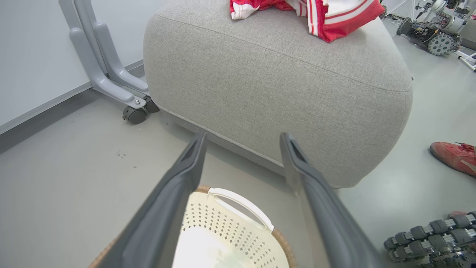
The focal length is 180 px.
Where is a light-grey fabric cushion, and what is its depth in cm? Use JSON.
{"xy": [248, 79], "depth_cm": 31.2}
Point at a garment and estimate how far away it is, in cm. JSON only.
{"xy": [337, 17], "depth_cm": 27.7}
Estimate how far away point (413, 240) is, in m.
0.32
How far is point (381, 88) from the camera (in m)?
0.27
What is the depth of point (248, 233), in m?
0.30
